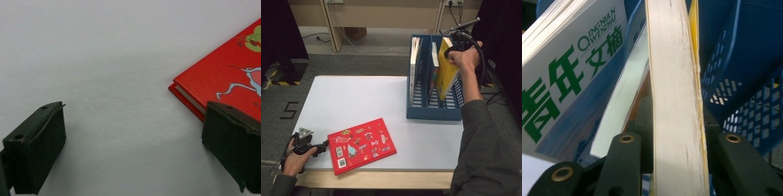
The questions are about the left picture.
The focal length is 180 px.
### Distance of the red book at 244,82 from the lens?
That's 11.0 centimetres.

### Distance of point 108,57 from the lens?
That's 13.0 centimetres.

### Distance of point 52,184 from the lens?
That's 8.8 centimetres.

